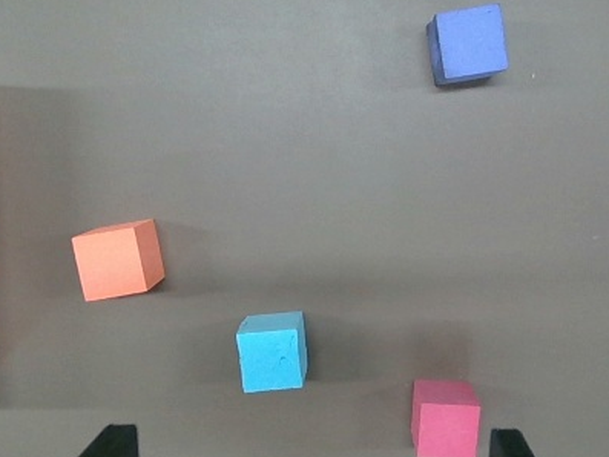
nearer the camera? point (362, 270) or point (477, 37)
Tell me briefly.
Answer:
I'd say point (477, 37).
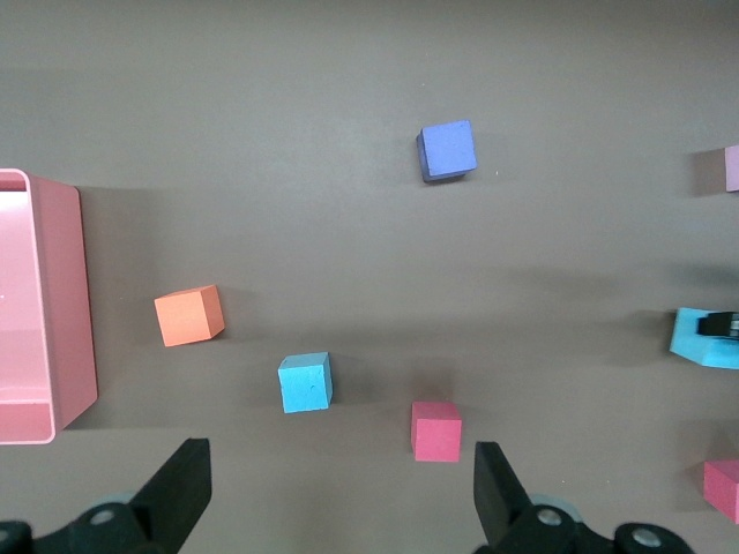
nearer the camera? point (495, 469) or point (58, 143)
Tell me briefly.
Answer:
I'd say point (495, 469).
